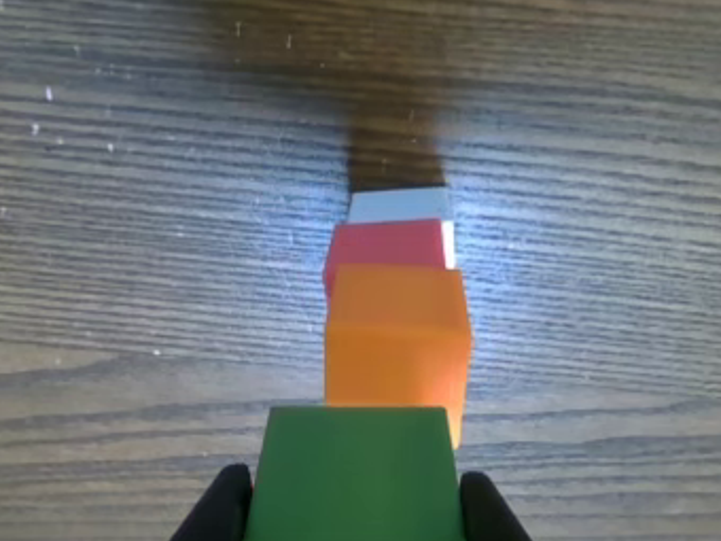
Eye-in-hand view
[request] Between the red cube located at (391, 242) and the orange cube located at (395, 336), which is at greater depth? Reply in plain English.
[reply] The red cube is the farther one.
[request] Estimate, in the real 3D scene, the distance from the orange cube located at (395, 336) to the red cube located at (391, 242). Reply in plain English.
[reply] ~36 millimetres
